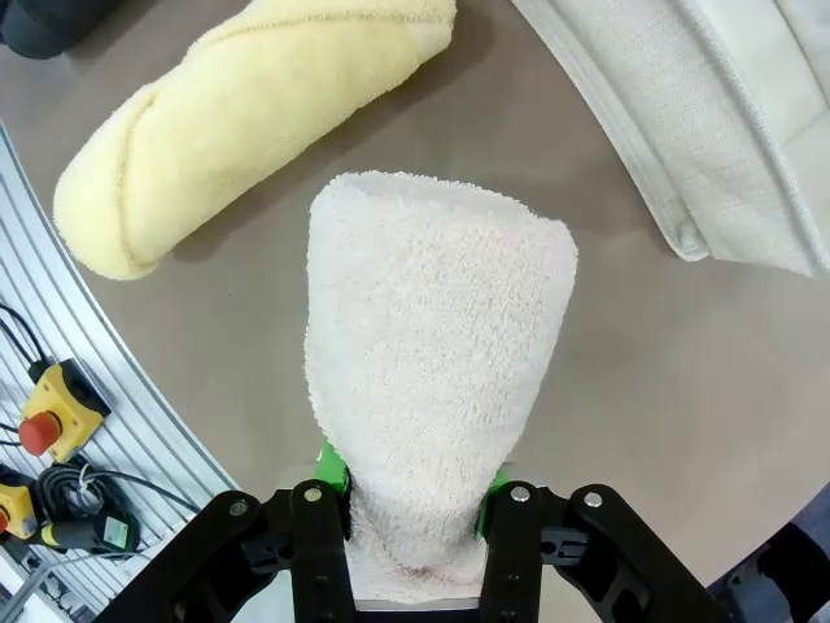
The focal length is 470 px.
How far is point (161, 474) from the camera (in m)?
0.454
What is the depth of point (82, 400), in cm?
40.3
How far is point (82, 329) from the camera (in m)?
0.415
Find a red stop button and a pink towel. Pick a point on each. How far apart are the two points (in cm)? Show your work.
Red stop button: pixel (52, 391), depth ≈ 37.2 cm
Pink towel: pixel (435, 377), depth ≈ 9.8 cm
Gap across the image ≈ 37.9 cm
Depth gap = 37.2 − 9.8 = 27.4 cm
Distance = √(gap across the image² + depth gap²) = √(37.9² + 27.4²) = 46.8 cm
